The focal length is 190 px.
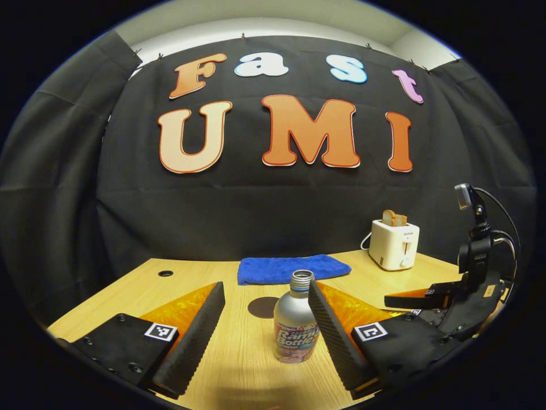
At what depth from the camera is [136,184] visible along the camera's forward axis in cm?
47.7

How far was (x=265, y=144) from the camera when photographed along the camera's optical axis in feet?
1.714

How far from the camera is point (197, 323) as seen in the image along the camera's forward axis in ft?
0.244

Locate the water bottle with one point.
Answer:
[295, 321]

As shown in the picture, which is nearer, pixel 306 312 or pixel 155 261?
pixel 306 312

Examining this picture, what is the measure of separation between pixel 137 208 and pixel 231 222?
1.093 ft

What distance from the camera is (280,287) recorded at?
0.363 m

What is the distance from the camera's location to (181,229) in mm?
521

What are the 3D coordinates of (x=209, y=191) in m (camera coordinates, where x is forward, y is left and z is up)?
(0.520, 0.189, 0.046)

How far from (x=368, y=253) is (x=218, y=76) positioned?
883mm

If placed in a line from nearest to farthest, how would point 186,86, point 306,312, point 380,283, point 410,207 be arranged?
point 306,312 → point 380,283 → point 186,86 → point 410,207

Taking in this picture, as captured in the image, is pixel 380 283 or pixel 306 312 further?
pixel 380 283

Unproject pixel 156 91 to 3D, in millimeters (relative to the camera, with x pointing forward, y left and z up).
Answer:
(456, 435, 502)

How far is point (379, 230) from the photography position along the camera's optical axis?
47.9cm

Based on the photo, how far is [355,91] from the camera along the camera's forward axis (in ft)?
1.731

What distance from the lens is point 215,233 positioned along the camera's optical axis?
1.769 feet

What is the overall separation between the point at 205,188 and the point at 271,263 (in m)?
0.311

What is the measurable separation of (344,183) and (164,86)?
794 mm
